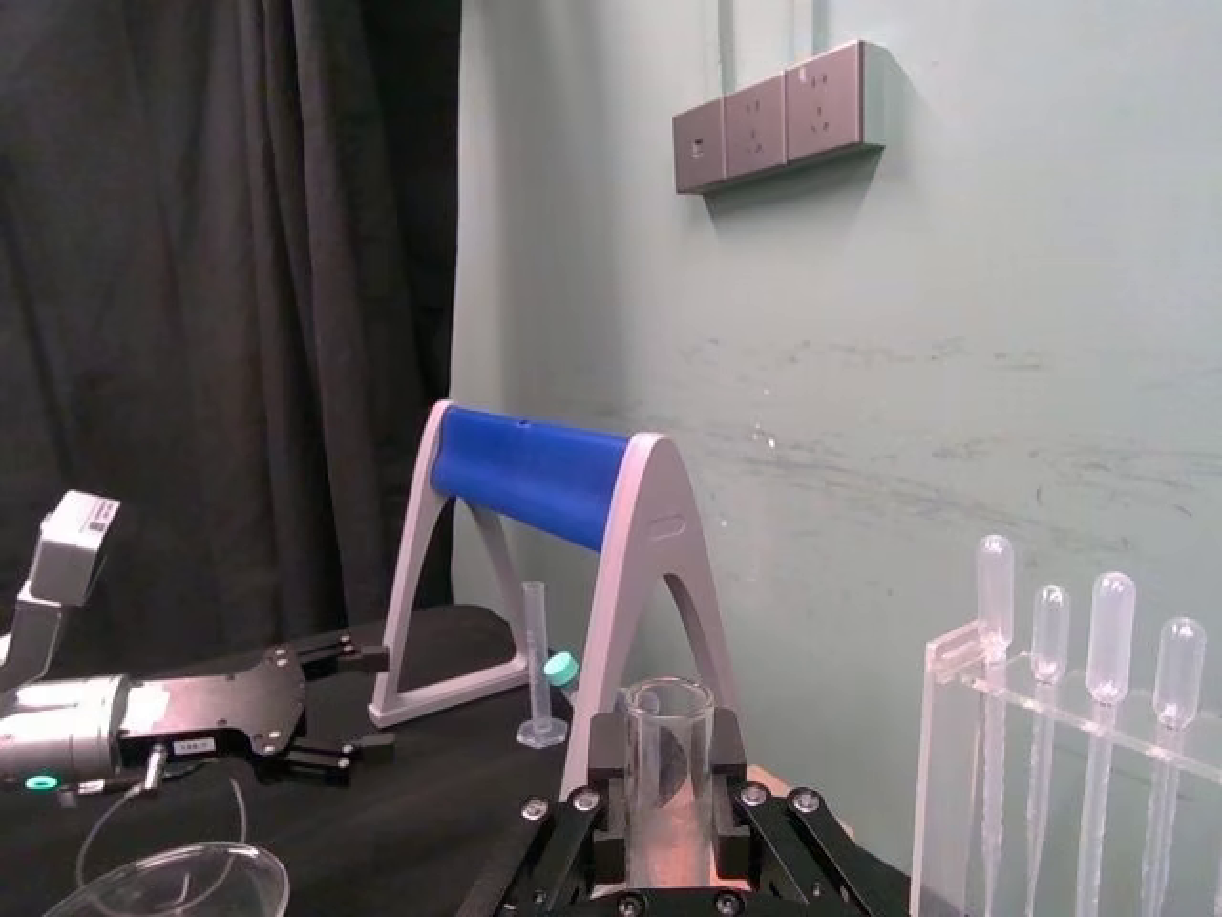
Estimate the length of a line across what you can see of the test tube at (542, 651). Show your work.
Actual span ≈ 13.5 cm
Endpoints: (542, 583), (542, 747)
Span in pixels = 747 - 583 = 164 px
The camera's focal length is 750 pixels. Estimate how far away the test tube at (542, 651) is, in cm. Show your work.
Distance from the camera = focal length · actual span / span in pixels = 750 · 13.5 / 164 = 61.7 cm
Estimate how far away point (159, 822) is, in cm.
52.7
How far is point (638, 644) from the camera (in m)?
1.11
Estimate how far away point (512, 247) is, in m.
1.27
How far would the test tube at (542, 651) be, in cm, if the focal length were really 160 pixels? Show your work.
Distance from the camera = focal length · actual span / span in pixels = 160 · 13.5 / 164 = 13.2 cm
